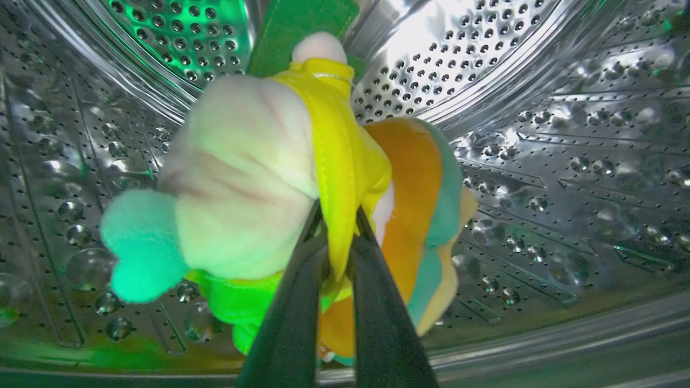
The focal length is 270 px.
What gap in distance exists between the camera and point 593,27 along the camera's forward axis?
0.796ft

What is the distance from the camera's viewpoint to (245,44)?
264 mm

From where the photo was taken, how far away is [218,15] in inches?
9.78

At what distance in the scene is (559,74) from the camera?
0.872 feet

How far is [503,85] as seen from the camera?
0.949ft

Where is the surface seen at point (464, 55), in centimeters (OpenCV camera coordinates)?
(13.3, -14.2, 27.8)

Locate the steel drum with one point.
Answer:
[566,161]

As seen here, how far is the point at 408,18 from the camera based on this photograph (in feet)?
0.834

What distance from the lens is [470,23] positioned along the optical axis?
0.842ft

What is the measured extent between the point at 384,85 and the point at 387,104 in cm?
2.4

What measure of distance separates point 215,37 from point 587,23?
14.59 inches

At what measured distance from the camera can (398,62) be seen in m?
0.288

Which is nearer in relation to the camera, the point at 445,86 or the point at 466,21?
the point at 466,21

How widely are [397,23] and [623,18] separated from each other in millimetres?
215

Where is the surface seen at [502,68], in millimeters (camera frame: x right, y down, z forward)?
(177, -131, 283)

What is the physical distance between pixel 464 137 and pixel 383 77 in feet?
0.395

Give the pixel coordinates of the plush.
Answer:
(243, 167)
